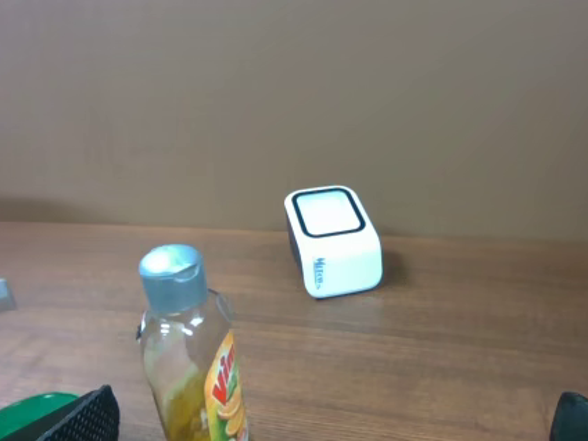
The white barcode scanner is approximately 0.09 meters in width.
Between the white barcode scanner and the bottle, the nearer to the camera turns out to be the bottle.
